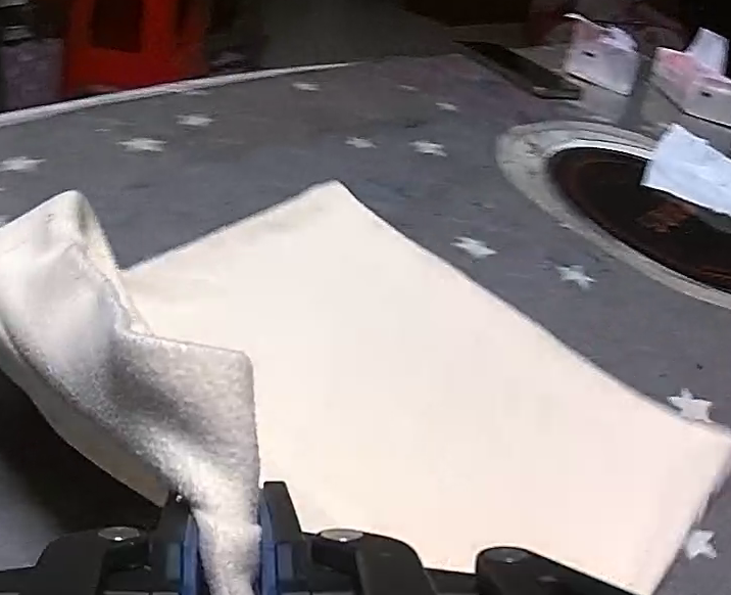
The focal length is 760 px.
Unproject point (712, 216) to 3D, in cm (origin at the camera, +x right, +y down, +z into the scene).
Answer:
(32.0, -7.4, 64.2)

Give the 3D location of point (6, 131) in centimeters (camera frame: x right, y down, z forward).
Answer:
(-25.5, -12.3, 49.5)

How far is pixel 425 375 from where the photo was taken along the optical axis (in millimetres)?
352

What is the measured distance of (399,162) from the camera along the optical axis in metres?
0.568

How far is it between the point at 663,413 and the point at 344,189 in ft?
0.778

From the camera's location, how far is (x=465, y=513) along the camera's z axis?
0.938 feet

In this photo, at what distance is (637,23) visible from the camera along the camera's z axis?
3.581 m

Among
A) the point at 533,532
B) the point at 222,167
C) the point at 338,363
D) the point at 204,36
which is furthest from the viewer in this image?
the point at 204,36

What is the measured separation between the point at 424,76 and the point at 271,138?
0.893 feet

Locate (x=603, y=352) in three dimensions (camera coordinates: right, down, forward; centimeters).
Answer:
(13.5, 3.0, 41.4)

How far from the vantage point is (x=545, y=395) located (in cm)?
36.1

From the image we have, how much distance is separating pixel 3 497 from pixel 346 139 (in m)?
0.407

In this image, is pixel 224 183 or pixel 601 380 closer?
pixel 601 380

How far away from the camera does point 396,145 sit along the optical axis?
592mm

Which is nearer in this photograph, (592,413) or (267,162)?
(592,413)

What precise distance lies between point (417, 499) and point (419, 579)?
207mm

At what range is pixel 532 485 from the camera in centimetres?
30.6

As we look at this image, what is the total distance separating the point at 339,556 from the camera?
9.7 centimetres

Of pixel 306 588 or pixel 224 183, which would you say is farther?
pixel 224 183

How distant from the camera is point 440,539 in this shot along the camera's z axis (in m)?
0.273

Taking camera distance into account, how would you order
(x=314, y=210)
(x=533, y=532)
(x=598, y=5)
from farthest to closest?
(x=598, y=5) → (x=314, y=210) → (x=533, y=532)

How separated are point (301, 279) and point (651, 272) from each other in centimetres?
27.0

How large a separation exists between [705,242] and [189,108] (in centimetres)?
43.7
